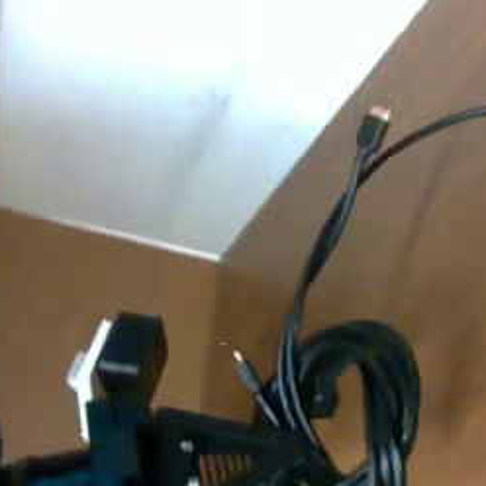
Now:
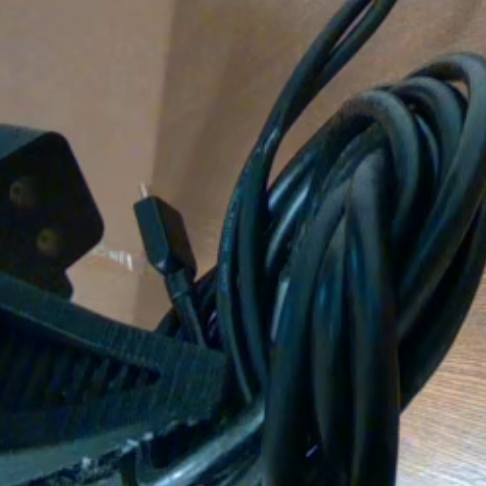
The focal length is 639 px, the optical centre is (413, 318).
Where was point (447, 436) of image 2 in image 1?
out of view
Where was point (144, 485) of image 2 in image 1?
moved
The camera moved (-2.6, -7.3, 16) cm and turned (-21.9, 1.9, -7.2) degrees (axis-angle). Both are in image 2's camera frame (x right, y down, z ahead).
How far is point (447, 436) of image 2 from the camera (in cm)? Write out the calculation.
Match in image 1: out of view, so can't triangulate
Estimated depth ≈ 29.0 cm
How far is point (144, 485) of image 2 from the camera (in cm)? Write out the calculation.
Match in image 1: it moved, so can't triangulate
Estimated depth ≈ 14.1 cm
